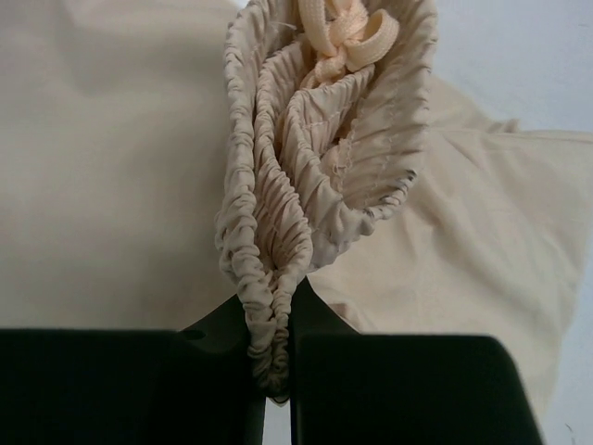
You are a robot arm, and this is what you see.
1. Need to know the nearer one: the spot at 218,53 or the spot at 245,215. Use a full sentence.
Between the spot at 218,53 and the spot at 245,215, the one that comes first in depth is the spot at 245,215.
2. What is the depth value of the spot at 167,18 (centimetres)? Use a full sentence.
The spot at 167,18 appears at a camera distance of 21.8 cm.
3. Could you check if the spot at 12,94 is closer to the camera than 50 cm? (yes/no)
yes
4. How far does the camera sit from the spot at 512,282 (centimetres)? Use a full sentence.
Measured from the camera, the spot at 512,282 is 30.2 cm away.
5. Tell me: the spot at 262,332 or the spot at 31,144, which is nearer the camera? Use a full sentence.
The nearer to the camera, of the spot at 262,332 and the spot at 31,144, is the spot at 262,332.
6. Give an estimate of the distance between the spot at 245,215 and the spot at 512,282. (Unit: centimetres) Use a full sentence.
The segment joining the spot at 245,215 and the spot at 512,282 has a length of 28.3 cm.
7. How long would a straight line from the spot at 12,94 to the spot at 218,53 be (centimetres)? Use a full sentence.
A string stretched from the spot at 12,94 to the spot at 218,53 would measure 11.9 cm.
